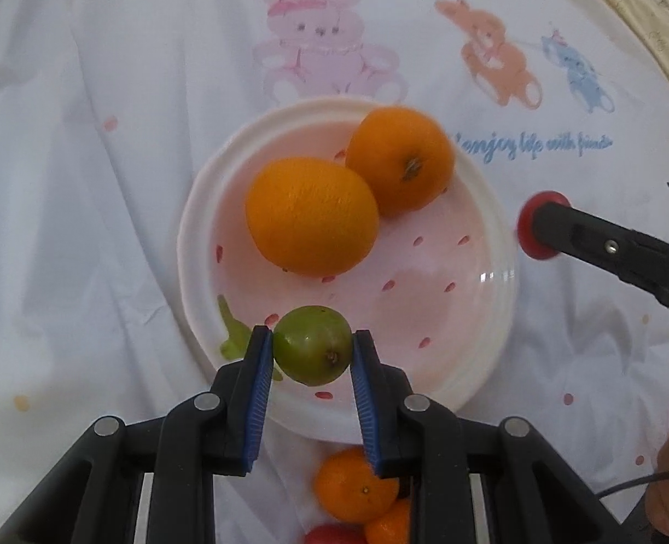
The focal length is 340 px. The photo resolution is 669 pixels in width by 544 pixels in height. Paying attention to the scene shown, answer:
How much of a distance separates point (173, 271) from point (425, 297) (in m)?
0.147

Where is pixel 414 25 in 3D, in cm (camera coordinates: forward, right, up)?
(23.0, 7.5, 21.1)

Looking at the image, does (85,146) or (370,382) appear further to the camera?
(85,146)

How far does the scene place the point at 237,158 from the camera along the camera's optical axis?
6.68 inches

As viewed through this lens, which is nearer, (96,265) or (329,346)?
(329,346)

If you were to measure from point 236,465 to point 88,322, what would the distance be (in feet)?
0.409

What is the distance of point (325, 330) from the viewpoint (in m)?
0.115

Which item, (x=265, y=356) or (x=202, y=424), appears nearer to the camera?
(x=202, y=424)

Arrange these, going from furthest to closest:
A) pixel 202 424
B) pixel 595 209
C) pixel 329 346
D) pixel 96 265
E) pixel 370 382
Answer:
pixel 595 209, pixel 96 265, pixel 329 346, pixel 370 382, pixel 202 424

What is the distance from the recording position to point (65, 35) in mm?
142

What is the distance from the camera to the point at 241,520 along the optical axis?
144mm

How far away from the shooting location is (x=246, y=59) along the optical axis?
0.628ft

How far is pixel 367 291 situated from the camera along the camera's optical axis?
19.6 centimetres

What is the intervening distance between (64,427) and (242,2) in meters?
0.311

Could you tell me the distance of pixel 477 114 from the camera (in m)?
0.230

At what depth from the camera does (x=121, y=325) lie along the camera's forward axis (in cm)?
14.4

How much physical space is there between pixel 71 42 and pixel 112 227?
0.528 feet

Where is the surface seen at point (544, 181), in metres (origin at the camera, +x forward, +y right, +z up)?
(0.237, 0.179, 0.073)

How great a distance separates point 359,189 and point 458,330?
10.9 cm

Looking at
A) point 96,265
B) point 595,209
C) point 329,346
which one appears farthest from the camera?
point 595,209

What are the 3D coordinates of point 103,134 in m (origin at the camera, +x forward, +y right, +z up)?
(0.155, -0.138, 0.081)

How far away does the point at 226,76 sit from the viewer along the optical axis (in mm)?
184

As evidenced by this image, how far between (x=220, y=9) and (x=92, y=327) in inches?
9.26
